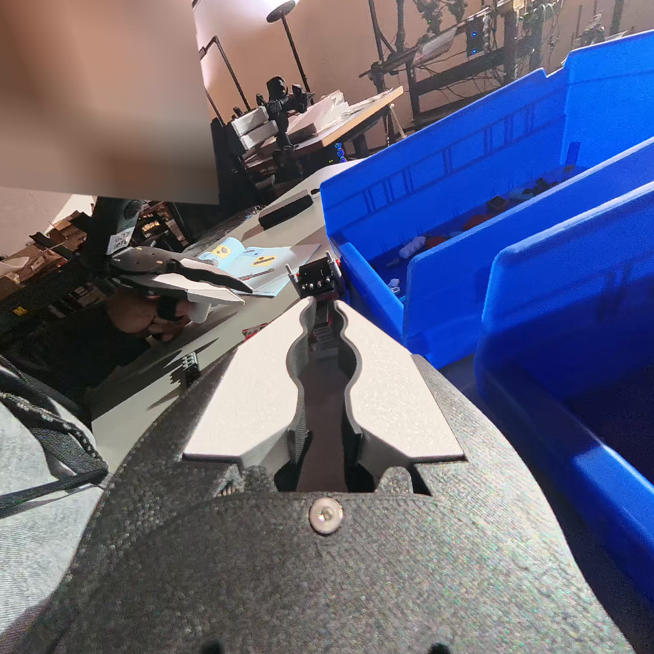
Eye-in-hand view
what depth is pixel column 255, row 130 at
Give it in inches. Use a full sentence.
The distance from the camera to pixel column 255, row 130 comes out to 49.2 in.
Quick one: depth of pixel column 598, row 102 in inches? Use a full sentence.
From the lens, pixel column 598, row 102 is about 10.4 in away.
How far is pixel column 255, row 130 located from pixel column 338, row 410 in inches? Use a full sentence.
distance from pixel column 255, row 130 to pixel column 338, row 410 is roughly 57.2 in
Is pixel column 223, row 439 nearer to the point the photo was taken from than pixel column 227, row 320?
Yes.
Looking at this photo, what's the depth of pixel column 644, row 258 in inches? Use a full sentence.
The distance from the camera to pixel column 644, row 258 is 4.2 in.
Is distance camera to pixel column 35, row 439 smaller than 12 in?
Yes.
What depth would a depth sensor at the camera report for pixel column 338, row 410 in inches? Use a full sentence.
The depth of pixel column 338, row 410 is 8.1 in.
